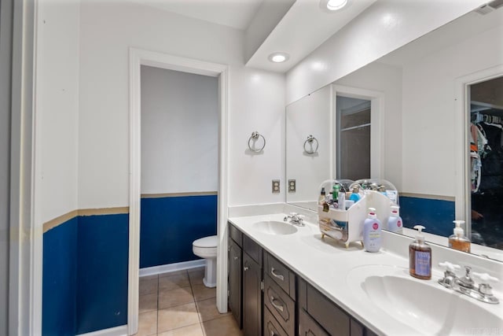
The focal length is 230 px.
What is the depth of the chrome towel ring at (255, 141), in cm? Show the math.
Edge pixels: (256, 131), (256, 153)
Actual size ~ 19.7 cm
Apparent size = 153 - 131 = 22 px
Depth = focal length * actual size / apparent size = 230 * 19.7 / 22 = 206.0 cm
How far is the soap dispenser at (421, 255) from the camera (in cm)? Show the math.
Edge pixels: (420, 224), (420, 279)
Actual size ~ 20.8 cm
Apparent size = 279 - 224 = 55 px
Depth = focal length * actual size / apparent size = 230 * 20.8 / 55 = 87.0 cm
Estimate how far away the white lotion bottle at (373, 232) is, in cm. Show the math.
Edge pixels: (372, 207), (371, 252)
Actual size ~ 22.4 cm
Apparent size = sqrt((372 - 371)**2 + (252 - 207)**2) = 45 px
Depth = focal length * actual size / apparent size = 230 * 22.4 / 45 = 114.5 cm
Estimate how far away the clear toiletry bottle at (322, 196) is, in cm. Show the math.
Edge pixels: (323, 187), (321, 204)
Actual size ~ 12.1 cm
Apparent size = sqrt((323 - 321)**2 + (204 - 187)**2) = 17 px
Depth = focal length * actual size / apparent size = 230 * 12.1 / 17 = 163.7 cm
